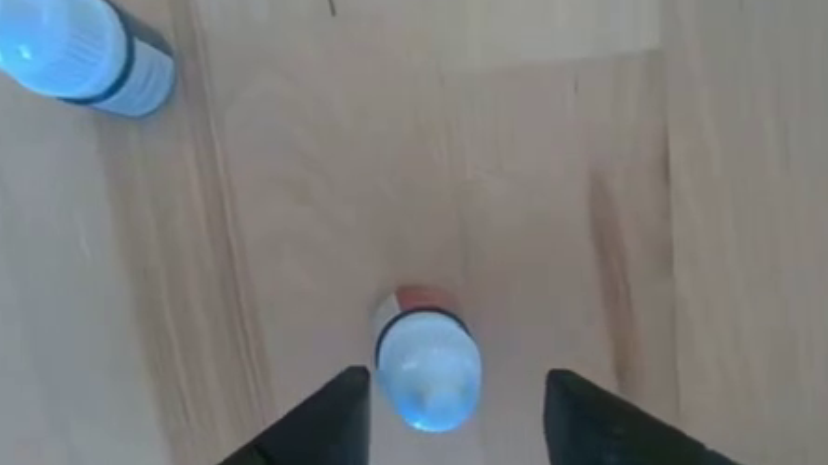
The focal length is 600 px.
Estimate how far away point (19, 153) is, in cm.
11.8
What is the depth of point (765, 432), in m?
0.137
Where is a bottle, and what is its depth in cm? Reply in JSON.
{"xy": [428, 352], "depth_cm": 9.4}
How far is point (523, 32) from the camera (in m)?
0.119
